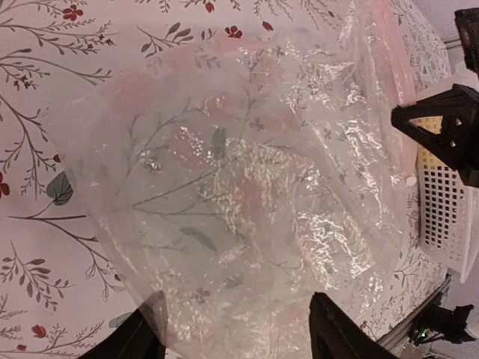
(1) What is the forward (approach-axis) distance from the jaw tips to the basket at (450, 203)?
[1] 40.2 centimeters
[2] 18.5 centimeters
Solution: 2
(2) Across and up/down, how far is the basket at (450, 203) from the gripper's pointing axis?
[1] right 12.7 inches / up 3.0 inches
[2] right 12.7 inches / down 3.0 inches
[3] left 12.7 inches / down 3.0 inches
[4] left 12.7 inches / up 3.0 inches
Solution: 2
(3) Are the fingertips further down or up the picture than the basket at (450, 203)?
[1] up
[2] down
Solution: 2
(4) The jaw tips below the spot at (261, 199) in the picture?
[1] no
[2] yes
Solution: 2
